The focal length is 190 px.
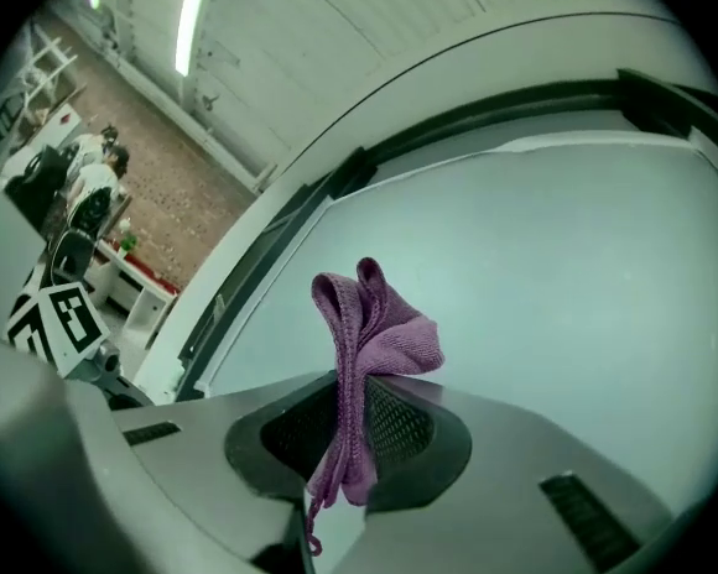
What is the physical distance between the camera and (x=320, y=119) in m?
1.356

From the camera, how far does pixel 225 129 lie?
5.541 feet

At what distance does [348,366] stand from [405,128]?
141.0cm

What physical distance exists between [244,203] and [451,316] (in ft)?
10.164

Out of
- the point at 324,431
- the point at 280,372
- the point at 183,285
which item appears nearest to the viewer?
the point at 324,431

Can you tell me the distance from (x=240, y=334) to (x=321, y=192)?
0.916 metres

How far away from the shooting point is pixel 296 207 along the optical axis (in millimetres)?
1814

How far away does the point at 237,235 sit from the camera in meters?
1.553

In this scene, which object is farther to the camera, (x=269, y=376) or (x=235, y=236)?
(x=235, y=236)

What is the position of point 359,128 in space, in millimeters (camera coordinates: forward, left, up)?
(1106, -12, 1158)

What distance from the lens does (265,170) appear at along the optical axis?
2196mm

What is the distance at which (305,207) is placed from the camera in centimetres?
99.3

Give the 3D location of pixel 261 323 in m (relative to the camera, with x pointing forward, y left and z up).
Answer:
(0.717, 0.403, -0.155)

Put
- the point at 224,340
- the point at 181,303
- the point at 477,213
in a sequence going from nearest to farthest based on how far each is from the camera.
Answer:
the point at 477,213
the point at 224,340
the point at 181,303

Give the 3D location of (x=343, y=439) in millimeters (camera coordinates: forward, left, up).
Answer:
(91, 8, -88)

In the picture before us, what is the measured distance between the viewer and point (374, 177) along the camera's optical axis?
3.938 ft

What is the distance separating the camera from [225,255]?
1.506 meters

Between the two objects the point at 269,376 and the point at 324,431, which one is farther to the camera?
the point at 269,376

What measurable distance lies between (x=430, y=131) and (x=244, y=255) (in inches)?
71.02

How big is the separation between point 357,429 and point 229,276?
188.0cm

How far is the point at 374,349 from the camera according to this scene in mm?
100

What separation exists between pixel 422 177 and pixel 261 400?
736mm

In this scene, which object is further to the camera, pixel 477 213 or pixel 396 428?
pixel 477 213
